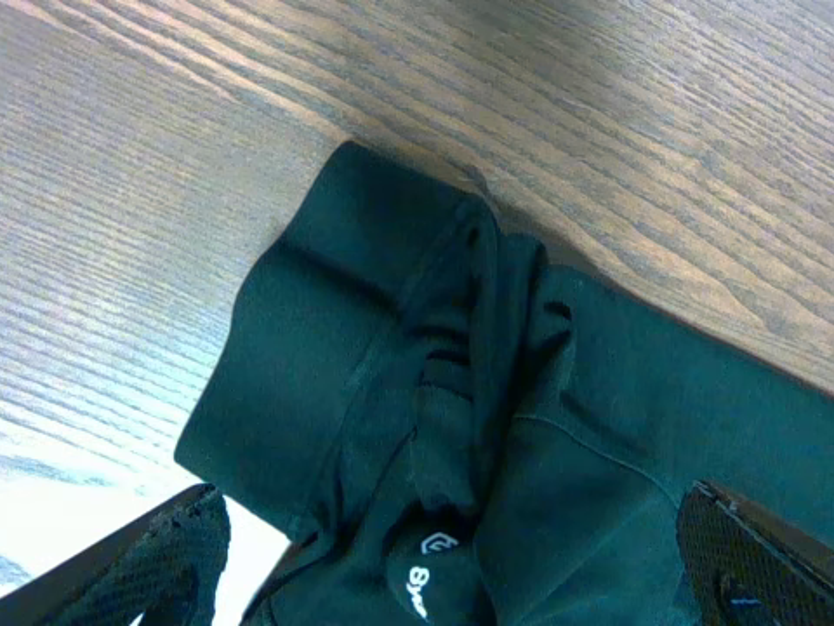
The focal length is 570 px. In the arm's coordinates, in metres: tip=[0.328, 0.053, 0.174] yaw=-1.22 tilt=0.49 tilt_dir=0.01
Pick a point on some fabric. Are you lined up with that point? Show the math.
Fabric: pixel (454, 393)
Where the gripper would land: (388, 388)
Error right in the image ≈ 0.028 m
Error up in the image ≈ -0.002 m
Image right, in the arm's axes = (cos(yaw), sin(yaw)) = (cos(-1.22), sin(-1.22)) = (0.344, -0.939)
Image up, in the arm's axes = (-sin(yaw), cos(yaw)) = (0.939, 0.344)
Move = error right × image right + error up × image up = 0.028 × (0.344, -0.939) + (-0.002) × (0.939, 0.344) = (0.008, -0.027) m
Goal = tip + move = (0.328, 0.053) + (0.008, -0.027) = (0.336, 0.026) m
Distance to move = √(0.008² + (-0.027)²) = 0.028 m
Lined up (within 0.02 m)? 0.028 ≥ 0.02, so no
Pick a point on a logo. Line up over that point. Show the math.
Logo: pixel (438, 541)
Where the gripper would land: (388, 388)
Error right in the image ≈ 0.022 m
Error up in the image ≈ -0.070 m
Image right, in the arm's axes = (cos(yaw), sin(yaw)) = (cos(-1.22), sin(-1.22)) = (0.344, -0.939)
Image up, in the arm's axes = (-sin(yaw), cos(yaw)) = (0.939, 0.344)
Move = error right × image right + error up × image up = 0.022 × (0.344, -0.939) + (-0.070) × (0.939, 0.344) = (-0.058, -0.045) m
Goal = tip + move = (0.328, 0.053) + (-0.058, -0.045) = (0.270, 0.008) m
Distance to move = √((-0.058)² + (-0.045)²) = 0.073 m
Lined up already (within 0.02 m)? 0.073 ≥ 0.02, so no
